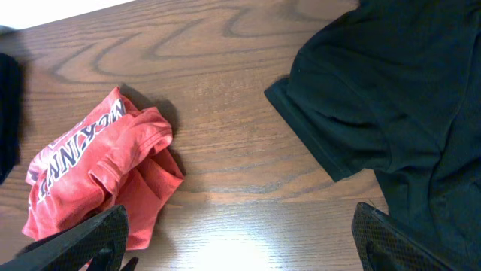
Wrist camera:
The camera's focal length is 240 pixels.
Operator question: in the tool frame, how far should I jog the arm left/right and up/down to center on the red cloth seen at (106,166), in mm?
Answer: Left: 158 mm and down: 83 mm
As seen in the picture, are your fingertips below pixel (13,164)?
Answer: Yes
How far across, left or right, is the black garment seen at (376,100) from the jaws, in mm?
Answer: Right: 169 mm
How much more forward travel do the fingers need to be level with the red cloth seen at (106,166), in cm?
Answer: Approx. 17.3 cm
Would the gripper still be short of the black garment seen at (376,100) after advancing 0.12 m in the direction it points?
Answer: Yes
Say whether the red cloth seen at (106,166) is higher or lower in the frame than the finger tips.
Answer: Higher
